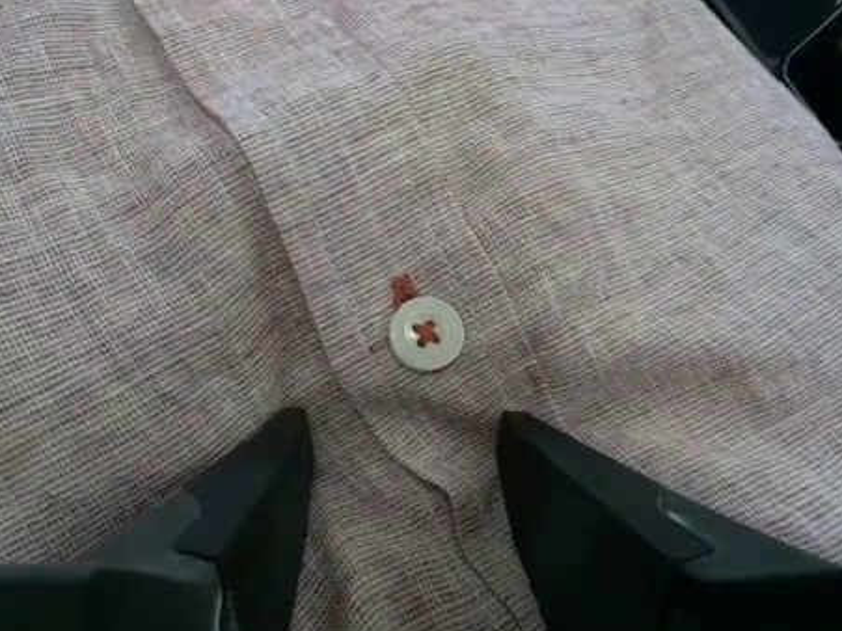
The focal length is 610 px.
What's the approach distance from the fingertips to the cloth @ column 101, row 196? (in centimeters)
1.7 cm
You're trying to reach the cloth. Move left or right?
left
Lateral offset, tool tip to the small white button? (in centimeters)
0.4 cm to the right
